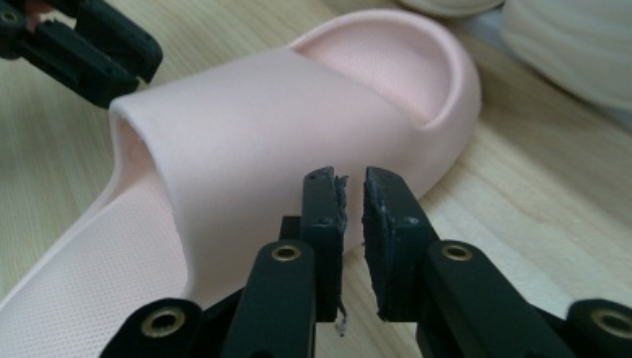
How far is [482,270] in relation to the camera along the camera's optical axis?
0.214 ft

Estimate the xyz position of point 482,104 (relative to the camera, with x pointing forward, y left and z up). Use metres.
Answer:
(0.169, -0.081, 0.036)

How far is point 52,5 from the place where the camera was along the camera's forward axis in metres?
0.170

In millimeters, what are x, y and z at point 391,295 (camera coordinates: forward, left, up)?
(78, -17, -26)

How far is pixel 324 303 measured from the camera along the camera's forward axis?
7.8 cm

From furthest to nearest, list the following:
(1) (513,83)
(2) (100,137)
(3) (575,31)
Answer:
(2) (100,137) → (1) (513,83) → (3) (575,31)

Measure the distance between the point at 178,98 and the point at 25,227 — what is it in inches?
6.95

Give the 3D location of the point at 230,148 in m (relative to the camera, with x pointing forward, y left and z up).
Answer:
(0.106, 0.026, 0.009)

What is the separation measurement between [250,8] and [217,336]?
245 millimetres

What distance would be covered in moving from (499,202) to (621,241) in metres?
0.043

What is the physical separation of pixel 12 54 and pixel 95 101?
0.106 ft

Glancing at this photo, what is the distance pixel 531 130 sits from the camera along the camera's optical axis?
157mm

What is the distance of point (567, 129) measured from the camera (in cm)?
15.2

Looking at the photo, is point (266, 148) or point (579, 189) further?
point (579, 189)

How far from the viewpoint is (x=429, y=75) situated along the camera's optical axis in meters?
0.145

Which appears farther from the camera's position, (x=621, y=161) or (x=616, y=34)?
(x=621, y=161)

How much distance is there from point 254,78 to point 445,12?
110mm

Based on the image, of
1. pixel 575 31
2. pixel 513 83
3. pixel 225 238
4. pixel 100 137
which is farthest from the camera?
pixel 100 137

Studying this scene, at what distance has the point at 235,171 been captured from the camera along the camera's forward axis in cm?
10.6

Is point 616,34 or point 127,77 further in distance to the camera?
point 127,77

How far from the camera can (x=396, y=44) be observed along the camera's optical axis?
155mm

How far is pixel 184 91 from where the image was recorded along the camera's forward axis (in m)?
0.121

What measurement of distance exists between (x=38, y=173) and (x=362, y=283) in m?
0.230
